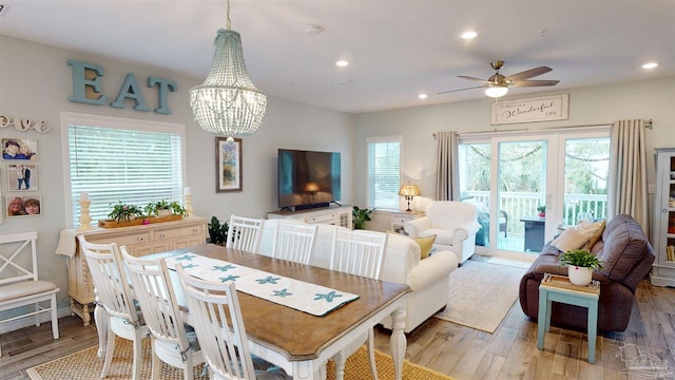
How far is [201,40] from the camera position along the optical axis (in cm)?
332

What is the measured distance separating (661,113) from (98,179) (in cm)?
716

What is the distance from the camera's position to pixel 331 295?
2.07 m

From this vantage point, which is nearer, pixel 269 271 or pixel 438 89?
pixel 269 271

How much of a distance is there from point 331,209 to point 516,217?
10.5 ft

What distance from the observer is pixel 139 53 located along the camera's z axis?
3670mm

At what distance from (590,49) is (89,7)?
14.9ft

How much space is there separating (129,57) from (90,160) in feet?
3.93

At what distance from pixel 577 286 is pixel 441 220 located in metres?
3.22

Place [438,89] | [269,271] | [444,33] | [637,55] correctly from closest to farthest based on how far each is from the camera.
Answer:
[269,271]
[444,33]
[637,55]
[438,89]

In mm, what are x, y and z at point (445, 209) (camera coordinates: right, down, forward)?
(1877, 339, 6098)

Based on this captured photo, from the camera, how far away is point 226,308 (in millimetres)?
1799

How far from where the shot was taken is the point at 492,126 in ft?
19.7

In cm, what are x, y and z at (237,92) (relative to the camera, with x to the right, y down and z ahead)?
(-67, -65, 236)

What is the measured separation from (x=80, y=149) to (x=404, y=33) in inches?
138

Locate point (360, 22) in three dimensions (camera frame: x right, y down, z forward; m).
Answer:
(0.19, -1.38, 2.91)

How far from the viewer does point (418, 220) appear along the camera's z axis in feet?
19.3

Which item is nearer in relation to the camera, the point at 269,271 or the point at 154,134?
the point at 269,271

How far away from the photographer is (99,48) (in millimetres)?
3508

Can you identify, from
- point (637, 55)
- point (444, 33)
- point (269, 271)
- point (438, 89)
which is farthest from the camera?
point (438, 89)

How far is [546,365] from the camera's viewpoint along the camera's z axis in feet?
9.02

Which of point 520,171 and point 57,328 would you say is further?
point 520,171

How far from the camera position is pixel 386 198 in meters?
7.46
